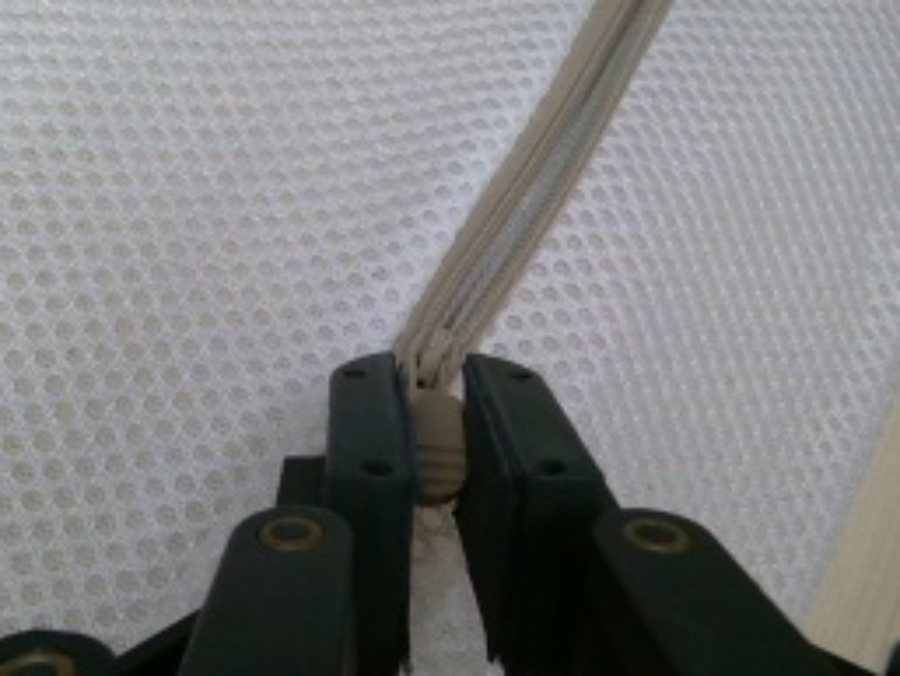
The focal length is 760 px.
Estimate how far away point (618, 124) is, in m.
0.149
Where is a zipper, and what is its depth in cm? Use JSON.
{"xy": [509, 218], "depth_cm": 14.1}
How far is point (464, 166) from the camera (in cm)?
14.2
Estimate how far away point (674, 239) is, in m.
0.145
